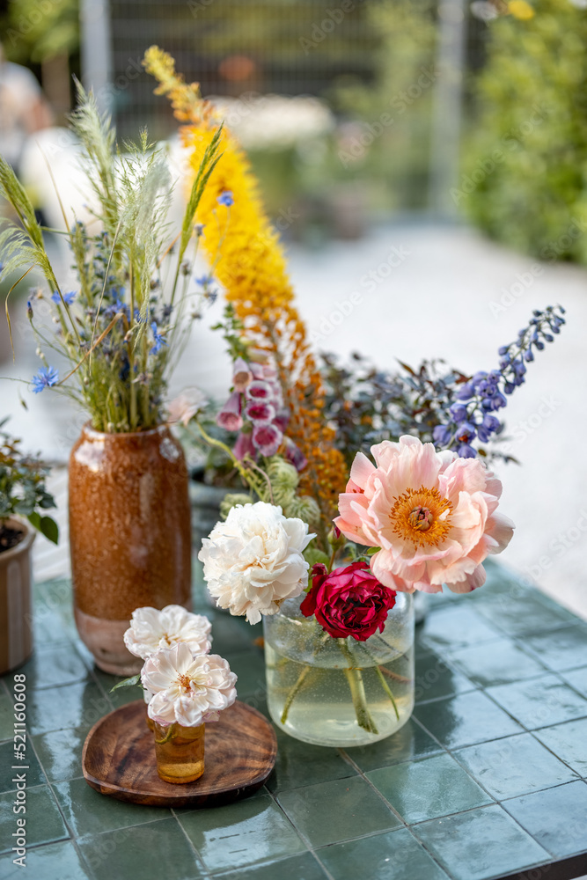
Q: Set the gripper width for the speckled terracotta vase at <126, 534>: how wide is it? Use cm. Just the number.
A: 10.8
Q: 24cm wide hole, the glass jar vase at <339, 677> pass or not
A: Yes
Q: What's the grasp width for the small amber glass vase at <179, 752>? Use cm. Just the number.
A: 4.6
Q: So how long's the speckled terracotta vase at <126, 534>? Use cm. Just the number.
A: 21.6
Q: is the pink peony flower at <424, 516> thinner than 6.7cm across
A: No
